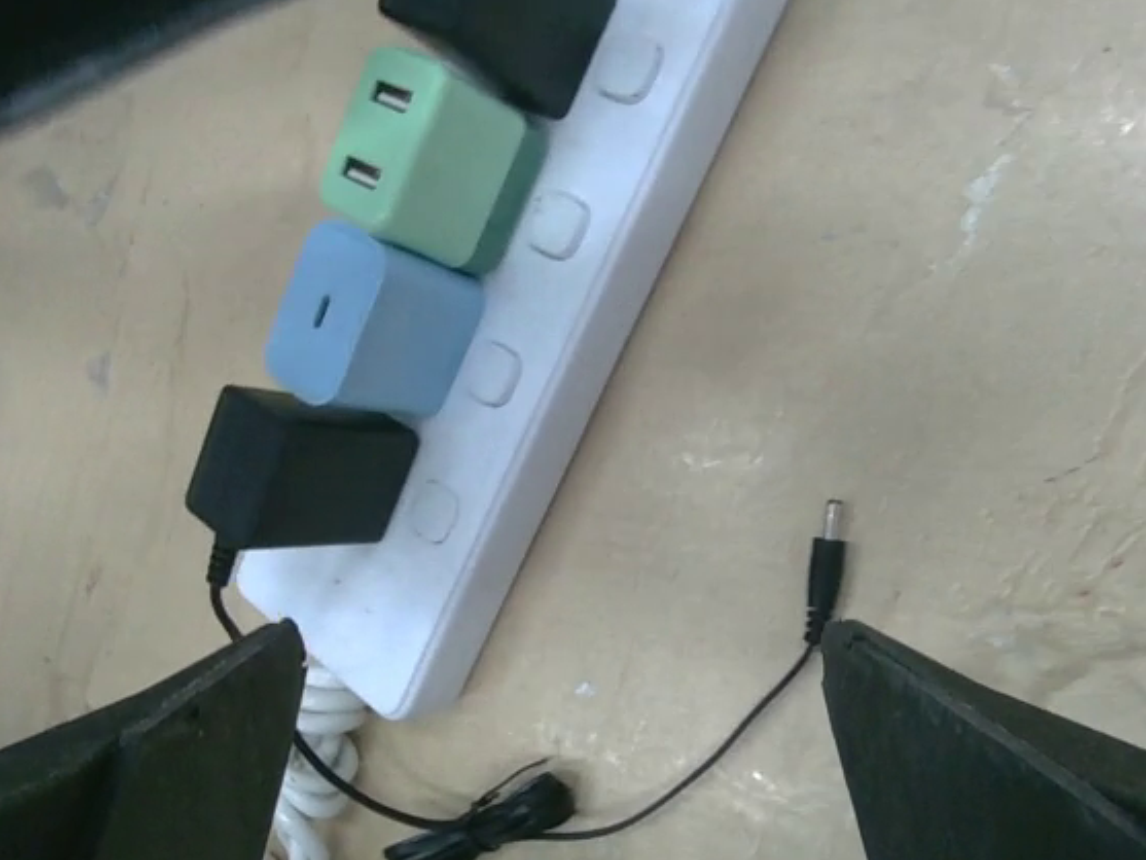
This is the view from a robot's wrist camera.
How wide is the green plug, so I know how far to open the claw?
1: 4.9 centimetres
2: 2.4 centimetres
1
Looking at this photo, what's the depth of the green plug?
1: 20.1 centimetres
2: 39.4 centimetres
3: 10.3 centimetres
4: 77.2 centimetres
1
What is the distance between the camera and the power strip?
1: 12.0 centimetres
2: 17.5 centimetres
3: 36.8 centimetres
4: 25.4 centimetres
4
